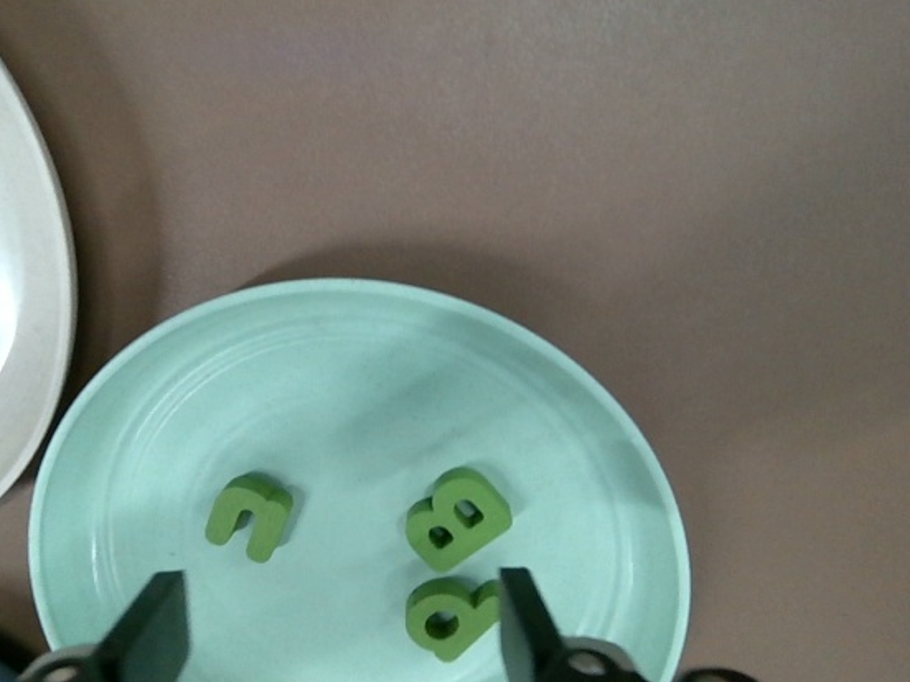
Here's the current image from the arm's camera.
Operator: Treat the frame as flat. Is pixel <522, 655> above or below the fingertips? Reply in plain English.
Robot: In the frame, pixel <522, 655> is below the fingertips.
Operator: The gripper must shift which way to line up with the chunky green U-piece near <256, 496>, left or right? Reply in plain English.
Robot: To grasp the chunky green U-piece near <256, 496>, the jaws have to slide left.
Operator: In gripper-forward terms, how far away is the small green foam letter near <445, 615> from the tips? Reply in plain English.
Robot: In the gripper's forward direction, the gap from the tips to the small green foam letter near <445, 615> measures 4.7 cm.
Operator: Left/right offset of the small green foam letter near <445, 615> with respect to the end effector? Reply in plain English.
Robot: The horizontal offset in the image from the tool tip to the small green foam letter near <445, 615> is 3.2 cm to the right.
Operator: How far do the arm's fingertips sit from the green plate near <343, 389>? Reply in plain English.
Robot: Right now, the green plate near <343, 389> is 6.0 cm from the gripper tips.
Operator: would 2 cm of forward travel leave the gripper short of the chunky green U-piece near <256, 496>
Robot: Yes
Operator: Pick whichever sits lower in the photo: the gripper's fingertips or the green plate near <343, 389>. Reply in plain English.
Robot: The gripper's fingertips are lower in the photo.
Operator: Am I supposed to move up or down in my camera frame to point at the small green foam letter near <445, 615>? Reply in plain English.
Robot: To point right at the small green foam letter near <445, 615>, the image-frame shift for the gripper is down.
